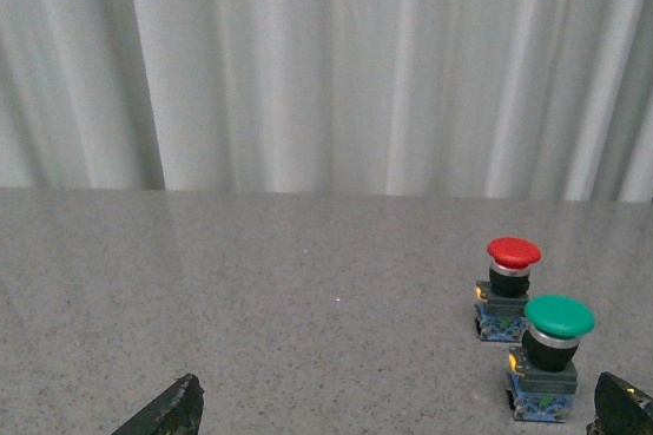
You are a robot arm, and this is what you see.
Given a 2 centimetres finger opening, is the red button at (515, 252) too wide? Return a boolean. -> True
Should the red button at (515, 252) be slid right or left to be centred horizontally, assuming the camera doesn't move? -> left
